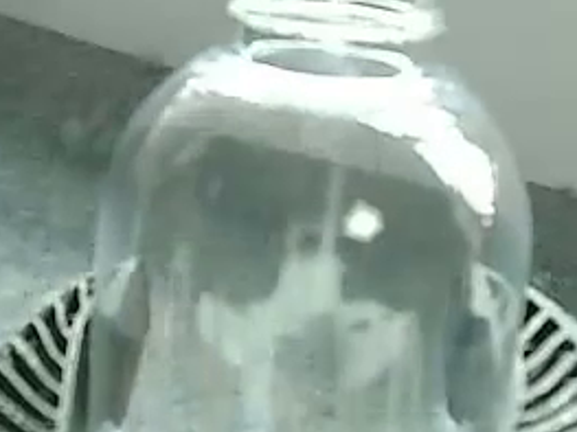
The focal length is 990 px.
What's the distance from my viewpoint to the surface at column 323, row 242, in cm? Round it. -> Estimated at 10 cm.
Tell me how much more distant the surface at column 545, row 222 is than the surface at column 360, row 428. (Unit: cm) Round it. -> Something like 40 cm.
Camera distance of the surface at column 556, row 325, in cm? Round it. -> That's 11 cm.
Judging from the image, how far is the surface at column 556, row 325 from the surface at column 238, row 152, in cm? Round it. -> Around 4 cm.
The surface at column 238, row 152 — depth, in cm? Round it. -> 10 cm from the camera.
